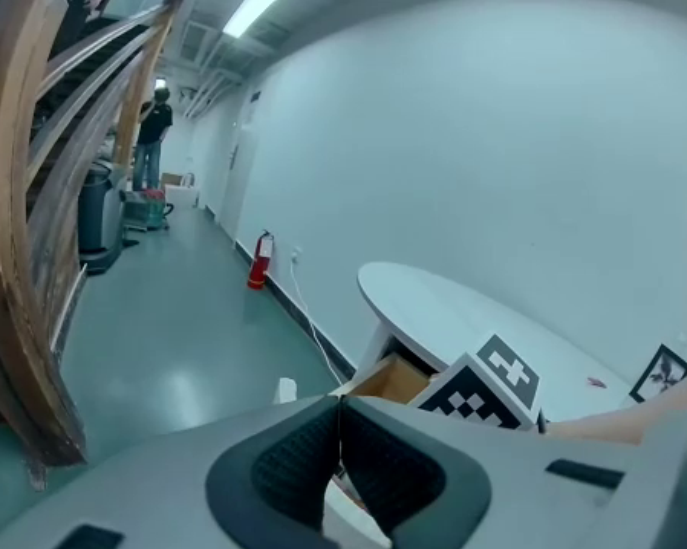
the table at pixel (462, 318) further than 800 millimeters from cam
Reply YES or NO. NO
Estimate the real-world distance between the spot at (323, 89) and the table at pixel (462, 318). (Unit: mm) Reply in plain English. ~1883 millimeters
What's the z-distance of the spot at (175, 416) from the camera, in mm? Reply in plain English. The depth is 699 millimeters.
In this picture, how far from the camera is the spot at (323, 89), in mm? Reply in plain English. About 1497 millimeters from the camera.
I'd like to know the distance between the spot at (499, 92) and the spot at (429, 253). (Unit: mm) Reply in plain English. That's roughly 736 millimeters.
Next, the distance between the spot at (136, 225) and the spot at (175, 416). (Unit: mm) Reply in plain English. Somewhere around 2361 millimeters.
